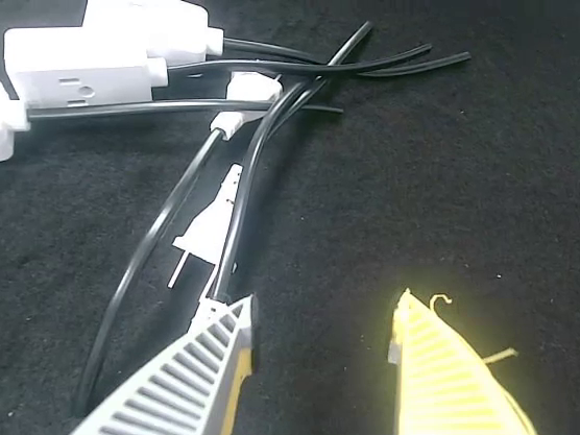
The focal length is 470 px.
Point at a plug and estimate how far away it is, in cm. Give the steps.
Location: (5, 117)
Endpoints: (6, 91), (6, 159)
Size in the image = 159 − 91 = 68 px
True size ≈ 2.5 cm
Distance from the camera = focal length × true size ÷ size in the image = 470 × 2.5 ÷ 68 = 17.3 cm
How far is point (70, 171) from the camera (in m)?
0.187
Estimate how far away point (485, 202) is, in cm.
21.9
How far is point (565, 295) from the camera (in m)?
0.207
